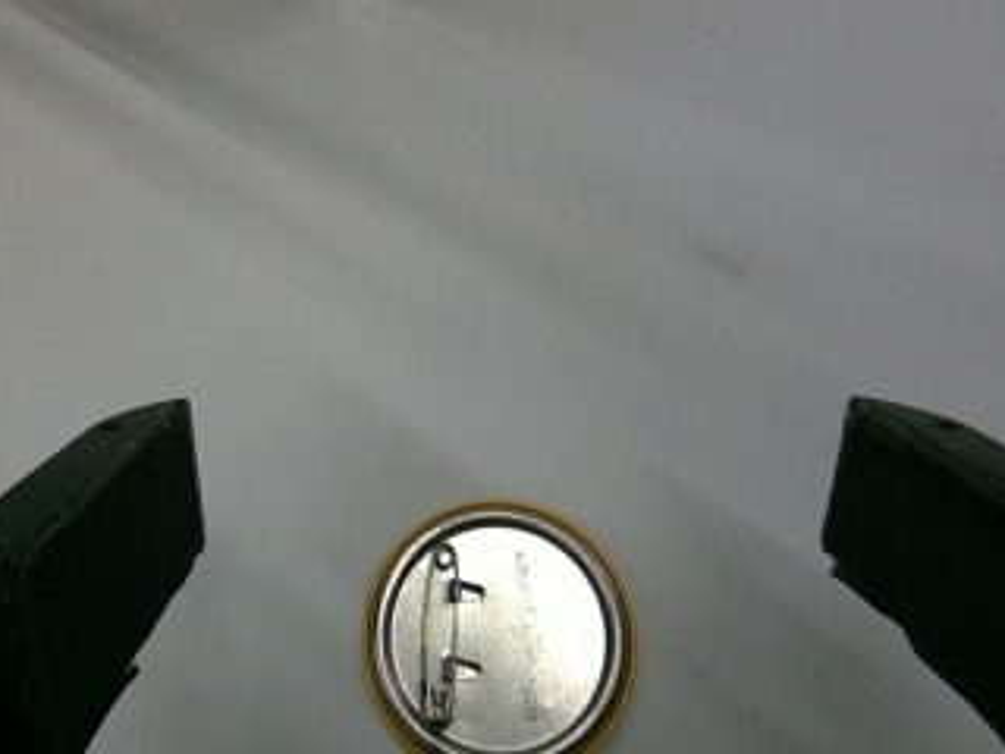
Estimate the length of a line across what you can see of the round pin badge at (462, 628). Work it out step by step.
Real span: about 4.3 cm
Endpoints: (369, 628), (629, 628)
Span in the image = 629 - 369 = 260 px
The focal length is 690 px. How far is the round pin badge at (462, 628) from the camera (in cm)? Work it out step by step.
Distance from the camera = focal length * real span / span in the image = 690 * 4.3 / 260 = 11.4 cm
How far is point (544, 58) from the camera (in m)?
0.177
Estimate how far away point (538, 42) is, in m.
0.180
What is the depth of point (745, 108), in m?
0.165
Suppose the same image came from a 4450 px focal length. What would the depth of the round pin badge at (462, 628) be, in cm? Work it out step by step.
Distance from the camera = focal length * real span / span in the image = 4450 * 4.3 / 260 = 73.6 cm
